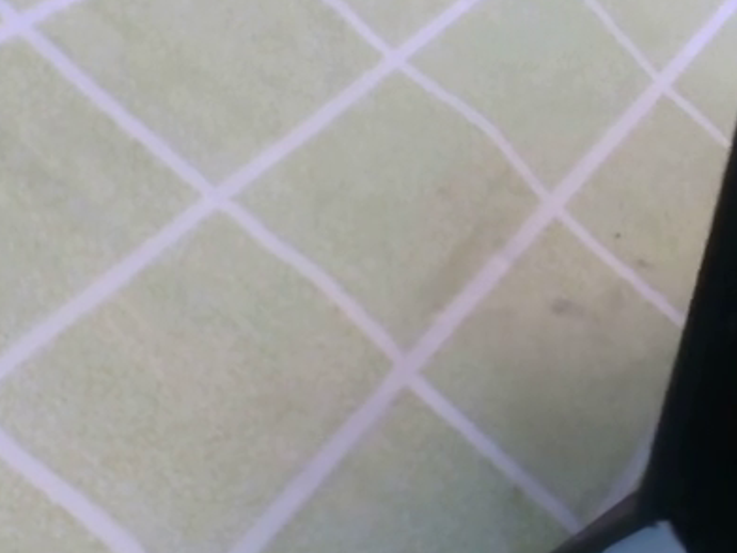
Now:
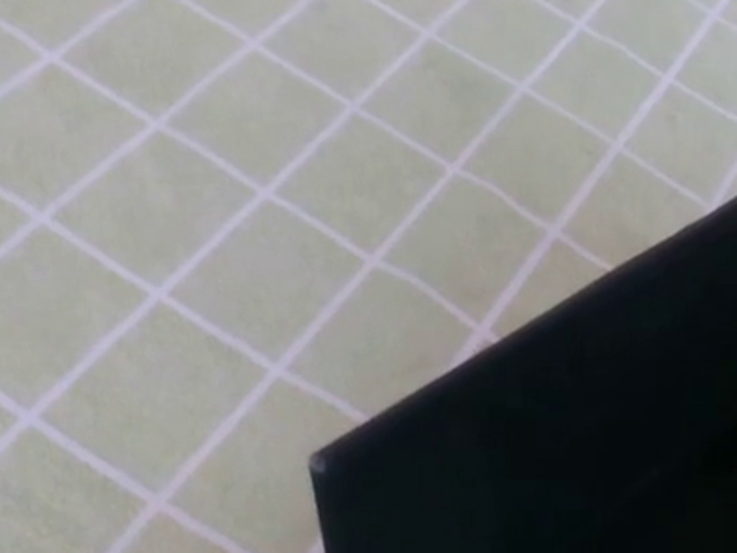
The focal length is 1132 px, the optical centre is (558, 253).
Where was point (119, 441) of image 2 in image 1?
[156, 97]
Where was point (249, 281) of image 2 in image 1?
out of view
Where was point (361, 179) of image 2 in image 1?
out of view
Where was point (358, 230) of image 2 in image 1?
out of view
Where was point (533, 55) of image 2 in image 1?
out of view
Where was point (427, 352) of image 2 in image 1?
[594, 91]
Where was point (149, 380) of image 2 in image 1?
[206, 24]
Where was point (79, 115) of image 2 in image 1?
out of view
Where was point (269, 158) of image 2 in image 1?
out of view
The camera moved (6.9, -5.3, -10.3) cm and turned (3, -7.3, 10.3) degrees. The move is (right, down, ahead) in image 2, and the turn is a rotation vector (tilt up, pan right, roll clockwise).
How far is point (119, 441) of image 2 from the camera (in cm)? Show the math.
In image 1: (156, 97)
Lens distortion: small
Without the rotation = (156, 97) rotated by (-3, 7.3, -10.3) degrees = (298, 220)
Shift in y = 220 - 441 = -221 px
Pixels from centre = 220 - 253 = -33 px
Depth = (focal length * move down - pixels from centre * move ahead) / shift = (1132 * (-5.3) - (-33) * (-10.3)) / (-221) = (-5999.6 - 339.9) / (-221) = -6339.5 / (-221) = 28.7 cm
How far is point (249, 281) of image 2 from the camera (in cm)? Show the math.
In image 1: out of view, so can't triangulate
Estimated depth: about 32.5 cm
